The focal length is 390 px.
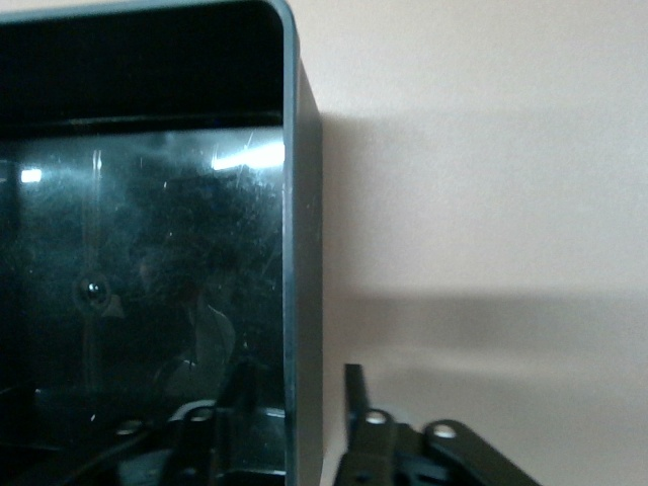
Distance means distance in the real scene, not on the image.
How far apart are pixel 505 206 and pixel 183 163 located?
190mm

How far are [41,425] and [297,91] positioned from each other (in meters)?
0.291

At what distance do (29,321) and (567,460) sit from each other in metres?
0.346

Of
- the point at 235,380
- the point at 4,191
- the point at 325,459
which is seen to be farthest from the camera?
the point at 4,191

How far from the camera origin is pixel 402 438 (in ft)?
0.370

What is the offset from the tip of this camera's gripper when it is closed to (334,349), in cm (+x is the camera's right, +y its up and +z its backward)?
(1.6, -0.3, -6.9)

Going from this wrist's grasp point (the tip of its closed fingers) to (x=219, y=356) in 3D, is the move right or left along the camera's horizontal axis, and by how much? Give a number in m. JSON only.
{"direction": "left", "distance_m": 0.056}

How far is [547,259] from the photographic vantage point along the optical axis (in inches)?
8.36

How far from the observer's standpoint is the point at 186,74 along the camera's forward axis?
0.600 ft

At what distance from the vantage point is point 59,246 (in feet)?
0.846

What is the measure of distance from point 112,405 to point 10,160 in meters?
0.177

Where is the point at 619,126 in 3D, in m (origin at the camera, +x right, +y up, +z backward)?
(0.154, 0.062, -0.204)

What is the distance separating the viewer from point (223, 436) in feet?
0.372

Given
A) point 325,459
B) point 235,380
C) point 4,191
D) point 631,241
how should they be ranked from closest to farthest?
point 235,380, point 631,241, point 325,459, point 4,191

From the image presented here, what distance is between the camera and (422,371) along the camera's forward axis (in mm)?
226

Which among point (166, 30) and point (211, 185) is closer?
point (166, 30)

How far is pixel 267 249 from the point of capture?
0.235 m

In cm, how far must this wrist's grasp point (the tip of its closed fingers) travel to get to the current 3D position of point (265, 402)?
8.7

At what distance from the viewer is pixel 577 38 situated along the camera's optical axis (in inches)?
8.10

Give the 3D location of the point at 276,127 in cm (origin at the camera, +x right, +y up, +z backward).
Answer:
(-2.9, 6.9, -23.0)

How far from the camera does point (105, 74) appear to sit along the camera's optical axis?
0.182 meters

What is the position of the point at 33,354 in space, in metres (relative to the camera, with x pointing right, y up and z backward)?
(-0.200, -0.075, -0.265)

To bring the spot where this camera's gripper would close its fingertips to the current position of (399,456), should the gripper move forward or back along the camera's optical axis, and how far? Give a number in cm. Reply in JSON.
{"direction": "back", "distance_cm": 5.8}

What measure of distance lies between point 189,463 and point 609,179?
9.12 inches

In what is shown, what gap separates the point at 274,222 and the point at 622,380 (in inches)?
8.25

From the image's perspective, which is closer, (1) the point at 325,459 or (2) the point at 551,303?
(2) the point at 551,303

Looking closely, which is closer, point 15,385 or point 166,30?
point 166,30
